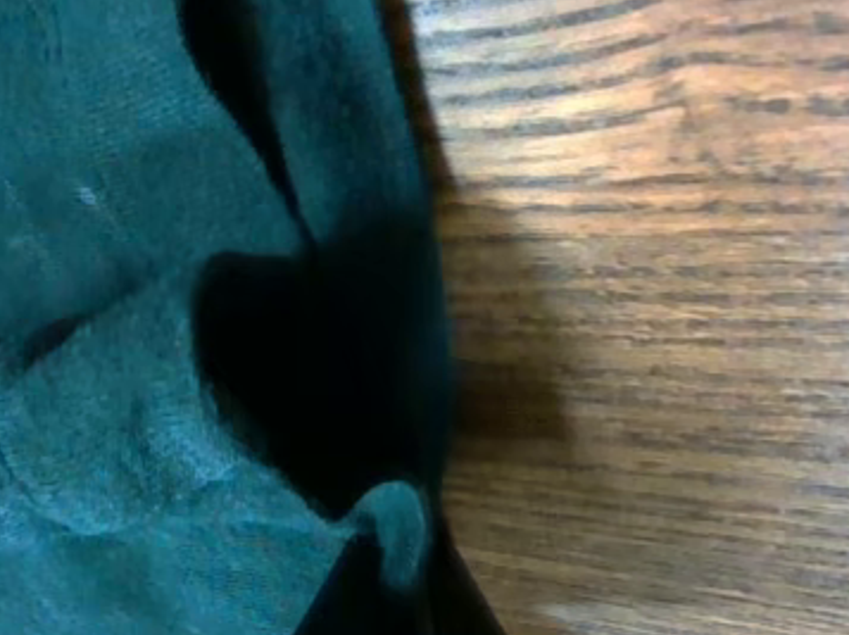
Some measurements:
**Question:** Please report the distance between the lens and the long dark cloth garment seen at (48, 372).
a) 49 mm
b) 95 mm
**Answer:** b) 95 mm

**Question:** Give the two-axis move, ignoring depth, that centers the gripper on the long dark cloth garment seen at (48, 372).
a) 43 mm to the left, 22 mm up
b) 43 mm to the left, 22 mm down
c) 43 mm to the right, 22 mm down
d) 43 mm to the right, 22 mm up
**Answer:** a) 43 mm to the left, 22 mm up

